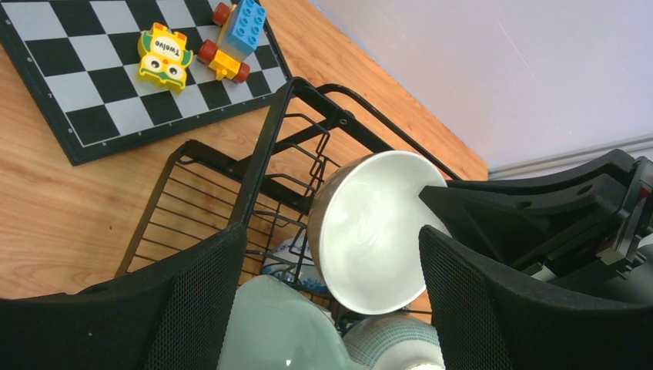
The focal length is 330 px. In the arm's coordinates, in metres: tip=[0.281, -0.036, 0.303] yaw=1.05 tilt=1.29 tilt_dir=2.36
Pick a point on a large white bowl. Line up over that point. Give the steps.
Large white bowl: at (368, 217)
Going straight down, the gripper lands at: (153, 267)
Error right in the picture ≈ 0.090 m
Error up in the picture ≈ 0.031 m
Picture right, in the arm's axes = (cos(yaw), sin(yaw)) = (cos(1.05), sin(1.05)) = (0.498, 0.867)
Picture up, in the arm's axes = (-sin(yaw), cos(yaw)) = (-0.867, 0.498)
Move = error right × picture right + error up × picture up = 0.090 × (0.498, 0.867) + 0.031 × (-0.867, 0.498) = (0.018, 0.093) m
Target = tip + move = (0.281, -0.036) + (0.018, 0.093) = (0.299, 0.057) m
Length of the move = √(0.018² + 0.093²) = 0.095 m
Lined up already (within 0.02 m)? 0.095 ≥ 0.02, so no
